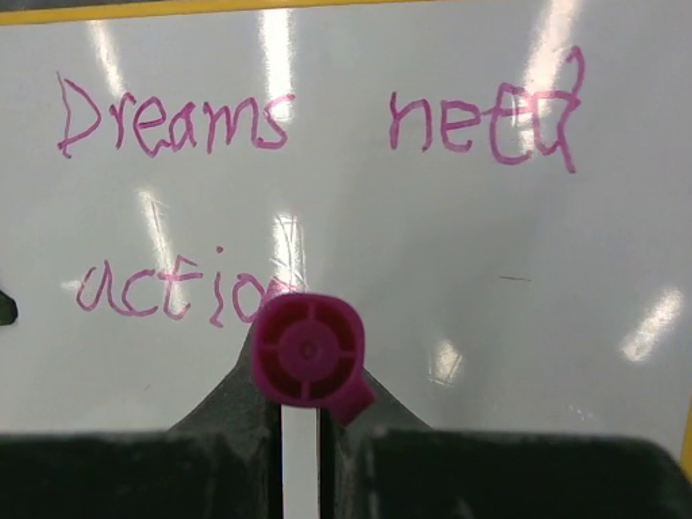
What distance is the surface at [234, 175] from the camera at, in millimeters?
It's 228 mm away.
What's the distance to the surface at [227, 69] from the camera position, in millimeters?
I'd estimate 221 mm.
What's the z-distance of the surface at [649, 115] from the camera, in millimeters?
It's about 189 mm away.
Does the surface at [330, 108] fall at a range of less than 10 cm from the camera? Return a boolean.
false
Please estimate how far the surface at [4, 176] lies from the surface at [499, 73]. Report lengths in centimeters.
It comes to 23.8 cm.
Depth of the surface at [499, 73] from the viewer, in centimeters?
19.8 cm from the camera.
